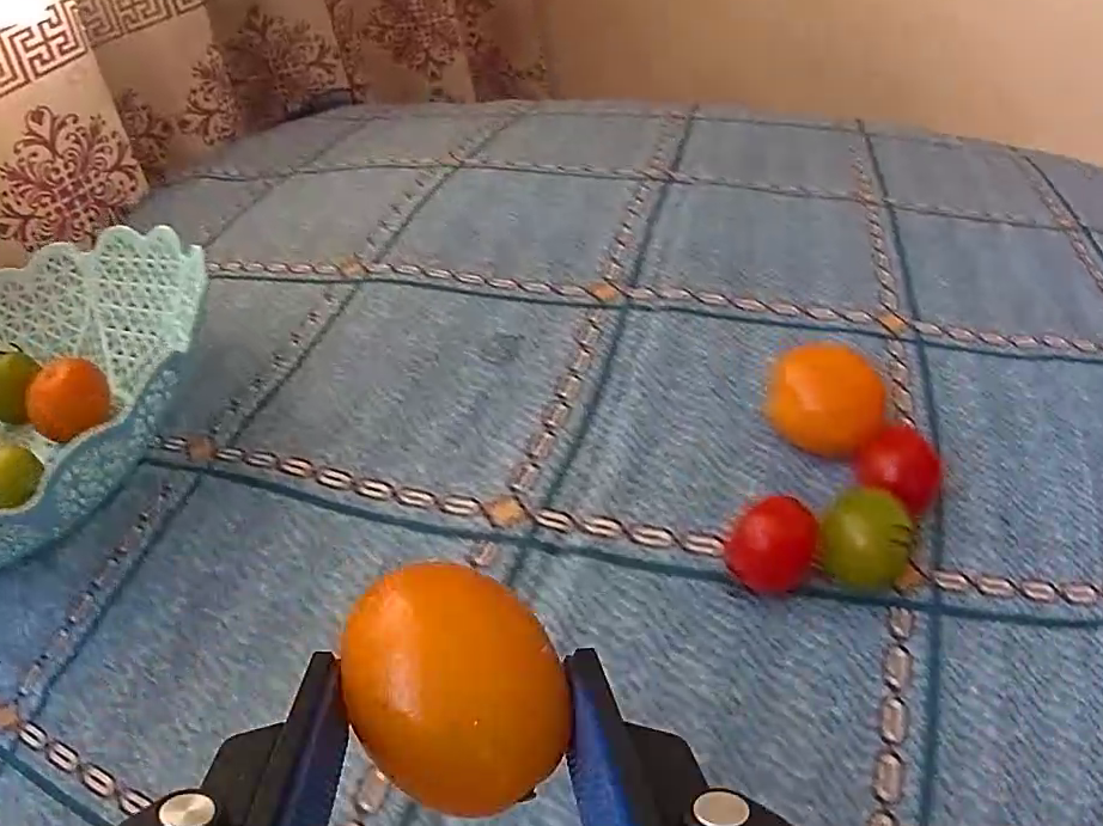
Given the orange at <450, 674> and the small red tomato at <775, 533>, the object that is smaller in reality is the small red tomato.
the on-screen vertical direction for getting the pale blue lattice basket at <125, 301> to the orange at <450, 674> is down
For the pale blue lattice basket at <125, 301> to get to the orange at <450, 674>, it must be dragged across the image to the right.
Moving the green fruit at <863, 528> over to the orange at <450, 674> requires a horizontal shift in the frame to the left.
